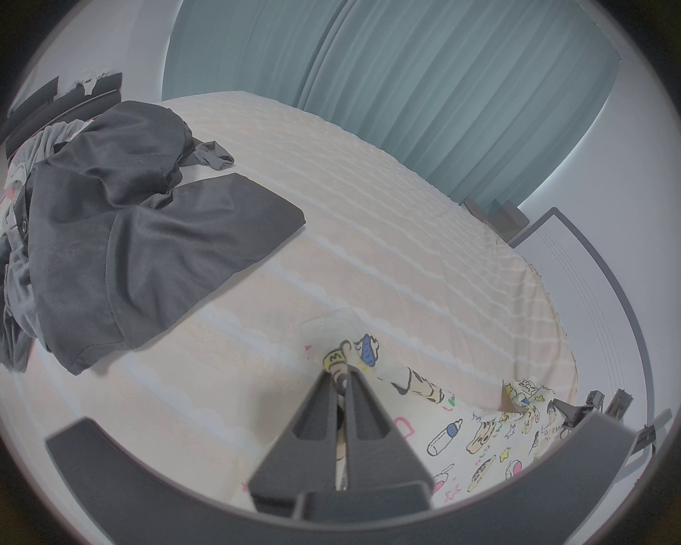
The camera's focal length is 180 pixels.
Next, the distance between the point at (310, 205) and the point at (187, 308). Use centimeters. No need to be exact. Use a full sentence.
The Euclidean distance from the point at (310, 205) to the point at (187, 308) measures 23 centimetres.
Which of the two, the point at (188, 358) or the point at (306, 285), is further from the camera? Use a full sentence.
Out of the point at (188, 358) and the point at (306, 285), the one further from the camera is the point at (306, 285).
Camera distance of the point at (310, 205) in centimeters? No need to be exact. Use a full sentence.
The distance from the camera to the point at (310, 205) is 29 centimetres.
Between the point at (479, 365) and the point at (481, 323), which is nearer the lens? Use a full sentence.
The nearer to the camera, of the point at (481, 323) and the point at (479, 365), is the point at (479, 365).
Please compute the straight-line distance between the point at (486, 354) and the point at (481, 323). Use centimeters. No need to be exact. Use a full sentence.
From the point at (486, 354) to the point at (481, 323) it is 7 centimetres.
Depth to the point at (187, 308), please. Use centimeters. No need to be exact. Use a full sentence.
Along the camera's viewing axis, the point at (187, 308) is 13 centimetres out.
